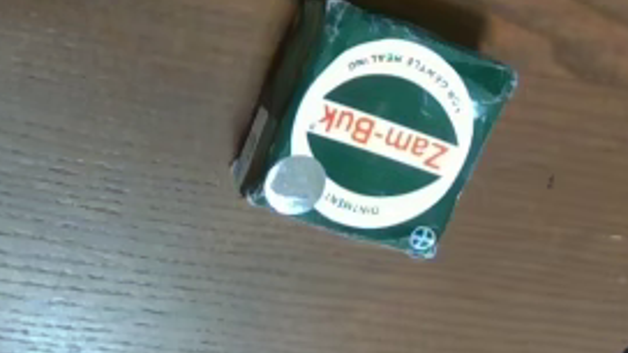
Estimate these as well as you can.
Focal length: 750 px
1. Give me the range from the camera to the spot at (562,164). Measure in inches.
10.6 in
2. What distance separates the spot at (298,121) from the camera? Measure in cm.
20.1 cm
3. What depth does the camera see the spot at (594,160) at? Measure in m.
0.272 m
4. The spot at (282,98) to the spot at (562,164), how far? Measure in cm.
11.3 cm
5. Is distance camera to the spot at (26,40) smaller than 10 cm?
no
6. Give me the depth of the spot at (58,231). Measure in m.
0.217 m
